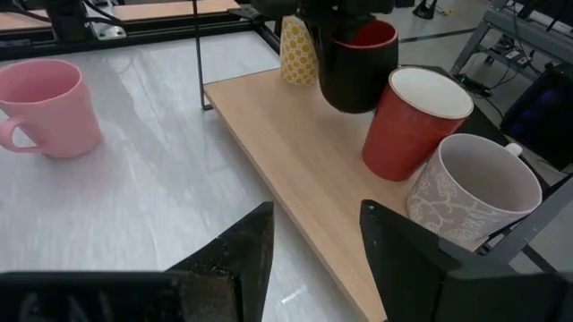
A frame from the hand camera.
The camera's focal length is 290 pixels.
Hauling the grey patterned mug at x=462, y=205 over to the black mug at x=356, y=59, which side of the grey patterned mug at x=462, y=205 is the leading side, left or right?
Left

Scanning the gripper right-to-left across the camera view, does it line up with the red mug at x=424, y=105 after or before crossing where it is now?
Before

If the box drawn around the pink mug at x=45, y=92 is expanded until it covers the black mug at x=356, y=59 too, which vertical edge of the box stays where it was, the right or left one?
Left

